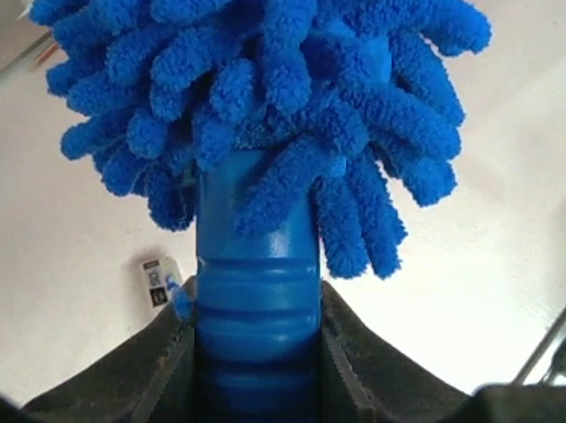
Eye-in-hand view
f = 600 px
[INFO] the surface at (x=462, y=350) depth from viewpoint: 19.2 inches
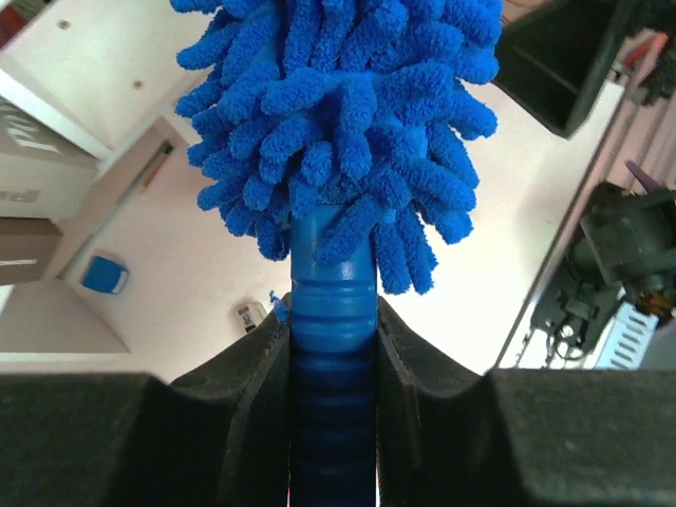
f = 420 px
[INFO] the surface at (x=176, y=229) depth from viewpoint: 21.9 inches
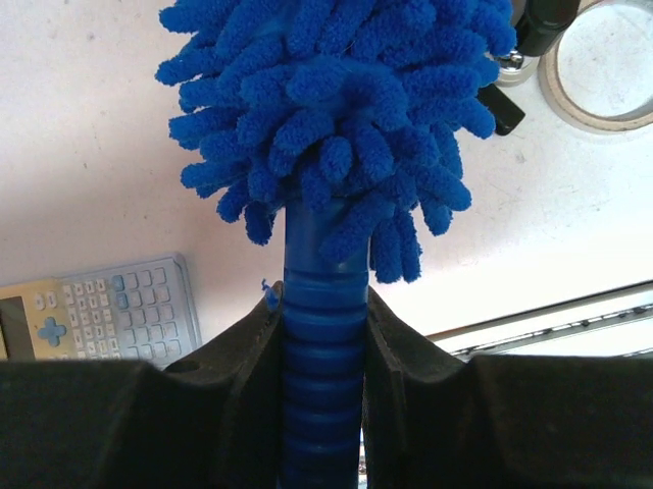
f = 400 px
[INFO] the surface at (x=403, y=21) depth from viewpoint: 3.7 inches
